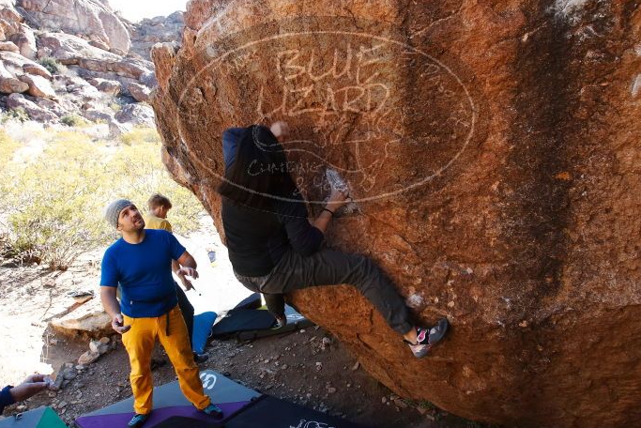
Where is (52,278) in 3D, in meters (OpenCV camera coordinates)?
(-3.46, 0.83, 5.51)

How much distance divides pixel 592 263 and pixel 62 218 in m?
6.33

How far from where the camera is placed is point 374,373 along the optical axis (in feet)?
9.47

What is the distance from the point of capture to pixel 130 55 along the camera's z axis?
97.9 ft

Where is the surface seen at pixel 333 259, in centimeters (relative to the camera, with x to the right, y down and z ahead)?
(6, 22, 203)

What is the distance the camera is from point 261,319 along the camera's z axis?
4037mm

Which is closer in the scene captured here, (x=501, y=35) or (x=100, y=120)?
(x=501, y=35)

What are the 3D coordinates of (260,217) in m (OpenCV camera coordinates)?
(-0.28, 0.02, 1.95)

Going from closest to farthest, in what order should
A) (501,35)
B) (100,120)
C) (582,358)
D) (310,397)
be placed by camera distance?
(501,35) → (582,358) → (310,397) → (100,120)

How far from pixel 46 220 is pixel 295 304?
4829 mm

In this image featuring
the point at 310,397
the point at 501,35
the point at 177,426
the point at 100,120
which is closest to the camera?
the point at 501,35

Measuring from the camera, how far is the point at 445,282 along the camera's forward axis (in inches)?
77.0

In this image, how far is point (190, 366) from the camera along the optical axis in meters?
2.73

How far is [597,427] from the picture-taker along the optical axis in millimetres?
2149

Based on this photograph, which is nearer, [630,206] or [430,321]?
[630,206]

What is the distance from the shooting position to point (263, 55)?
204 cm

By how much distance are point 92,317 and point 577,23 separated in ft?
14.6

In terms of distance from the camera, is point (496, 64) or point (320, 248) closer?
point (496, 64)

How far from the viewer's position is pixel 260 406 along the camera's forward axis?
277 centimetres

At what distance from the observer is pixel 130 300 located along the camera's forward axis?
256 cm

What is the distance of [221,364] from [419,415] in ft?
5.72

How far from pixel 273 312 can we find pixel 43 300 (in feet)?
12.0

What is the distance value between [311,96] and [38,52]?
92.3 ft
